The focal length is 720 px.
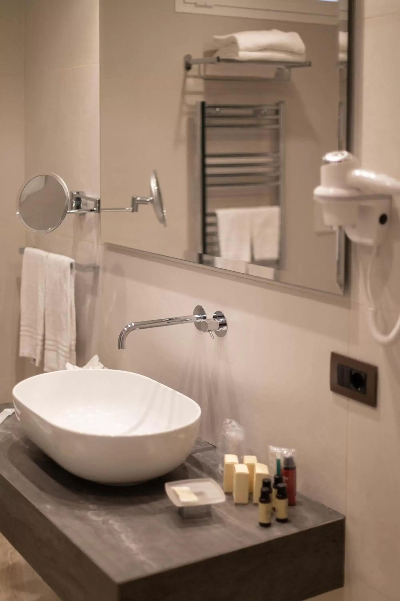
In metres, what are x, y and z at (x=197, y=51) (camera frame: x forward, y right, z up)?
(1.91, -0.01, 0.66)

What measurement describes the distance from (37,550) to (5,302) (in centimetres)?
163

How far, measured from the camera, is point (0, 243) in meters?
3.06

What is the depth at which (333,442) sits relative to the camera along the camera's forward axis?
155 centimetres

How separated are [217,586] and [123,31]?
167cm

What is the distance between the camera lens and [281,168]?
1608 millimetres

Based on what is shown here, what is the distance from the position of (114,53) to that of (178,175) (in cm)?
57

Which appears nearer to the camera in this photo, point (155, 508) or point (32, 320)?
point (155, 508)

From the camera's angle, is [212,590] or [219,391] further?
[219,391]

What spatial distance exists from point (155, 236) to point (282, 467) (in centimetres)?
87

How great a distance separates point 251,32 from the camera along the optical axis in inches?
66.5

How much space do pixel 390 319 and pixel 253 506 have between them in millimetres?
541

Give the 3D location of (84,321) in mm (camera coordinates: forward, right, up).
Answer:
(2662, -426, -79)

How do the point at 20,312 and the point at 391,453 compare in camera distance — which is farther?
the point at 20,312

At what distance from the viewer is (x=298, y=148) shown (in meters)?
1.56

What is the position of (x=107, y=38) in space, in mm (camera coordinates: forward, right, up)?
(2355, -301, 855)

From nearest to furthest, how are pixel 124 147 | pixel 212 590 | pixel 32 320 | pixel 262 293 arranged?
pixel 212 590, pixel 262 293, pixel 124 147, pixel 32 320

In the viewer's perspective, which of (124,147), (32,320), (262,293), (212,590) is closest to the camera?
(212,590)

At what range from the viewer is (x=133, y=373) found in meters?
2.08

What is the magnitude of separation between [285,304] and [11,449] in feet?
2.74

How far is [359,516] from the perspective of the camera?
1.50 meters

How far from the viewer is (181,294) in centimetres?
208

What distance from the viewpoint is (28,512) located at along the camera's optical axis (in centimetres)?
163
